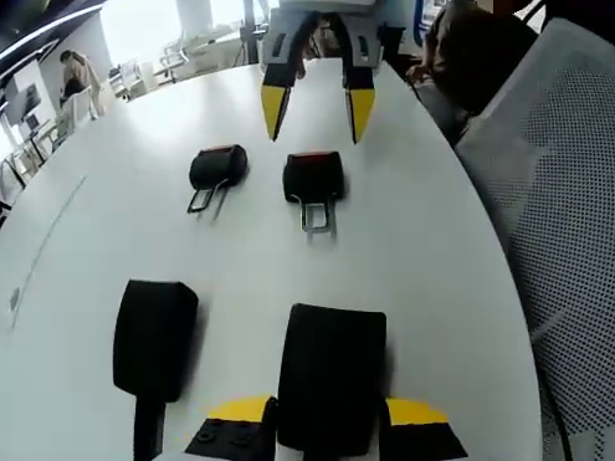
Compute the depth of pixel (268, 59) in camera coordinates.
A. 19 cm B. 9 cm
A.
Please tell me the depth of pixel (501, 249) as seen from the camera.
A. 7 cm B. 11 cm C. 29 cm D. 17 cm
D.
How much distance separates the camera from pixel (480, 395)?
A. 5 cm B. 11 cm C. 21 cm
B.
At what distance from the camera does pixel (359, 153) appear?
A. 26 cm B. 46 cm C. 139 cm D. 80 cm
A.
